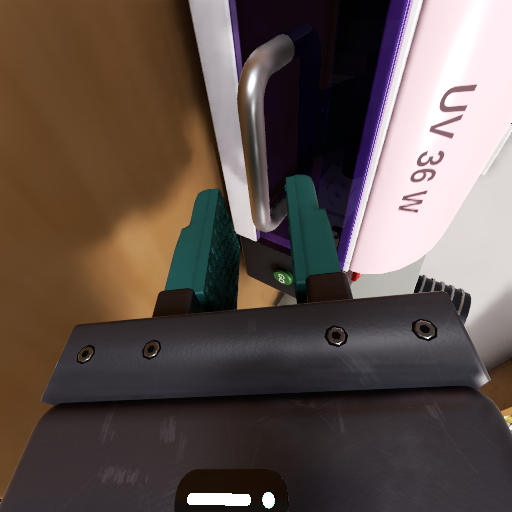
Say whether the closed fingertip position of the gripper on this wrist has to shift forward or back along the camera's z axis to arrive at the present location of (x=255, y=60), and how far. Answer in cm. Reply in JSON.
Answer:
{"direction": "back", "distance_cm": 3.1}

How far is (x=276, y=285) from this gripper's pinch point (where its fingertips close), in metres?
0.147

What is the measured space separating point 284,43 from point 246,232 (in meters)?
0.130

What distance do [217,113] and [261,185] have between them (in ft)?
0.181

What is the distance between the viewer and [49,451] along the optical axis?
0.057 m

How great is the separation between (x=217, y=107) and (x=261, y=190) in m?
0.056

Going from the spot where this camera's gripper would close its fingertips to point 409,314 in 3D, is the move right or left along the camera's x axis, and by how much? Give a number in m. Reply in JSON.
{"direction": "right", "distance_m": 0.031}

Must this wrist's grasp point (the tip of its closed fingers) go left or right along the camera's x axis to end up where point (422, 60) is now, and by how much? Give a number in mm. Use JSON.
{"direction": "right", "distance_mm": 56}

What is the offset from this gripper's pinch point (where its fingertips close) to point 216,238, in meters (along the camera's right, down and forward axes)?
(-0.017, 0.012, -0.025)

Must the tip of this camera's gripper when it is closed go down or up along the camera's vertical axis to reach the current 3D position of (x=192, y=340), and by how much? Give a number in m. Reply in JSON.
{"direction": "down", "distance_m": 0.039}

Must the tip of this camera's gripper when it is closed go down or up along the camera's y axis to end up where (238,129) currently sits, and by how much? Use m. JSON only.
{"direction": "up", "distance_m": 0.050}

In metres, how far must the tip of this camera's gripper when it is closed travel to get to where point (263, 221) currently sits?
0.018

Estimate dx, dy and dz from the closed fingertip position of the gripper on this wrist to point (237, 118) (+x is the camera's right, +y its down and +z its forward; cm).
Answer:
(-1.2, -5.4, 1.8)

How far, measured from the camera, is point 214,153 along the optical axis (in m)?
0.185

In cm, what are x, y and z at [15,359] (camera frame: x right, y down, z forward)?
(-10.6, 4.5, 12.4)

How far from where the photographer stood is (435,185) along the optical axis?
0.455 ft

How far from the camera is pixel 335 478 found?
0.150 ft

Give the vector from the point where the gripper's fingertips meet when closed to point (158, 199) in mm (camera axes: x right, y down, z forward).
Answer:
(-57, -13, 29)

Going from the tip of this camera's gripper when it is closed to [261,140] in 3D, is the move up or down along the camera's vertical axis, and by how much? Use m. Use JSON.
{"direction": "up", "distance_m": 0.028}

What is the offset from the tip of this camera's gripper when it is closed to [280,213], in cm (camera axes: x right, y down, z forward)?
(1.2, -0.6, 3.4)
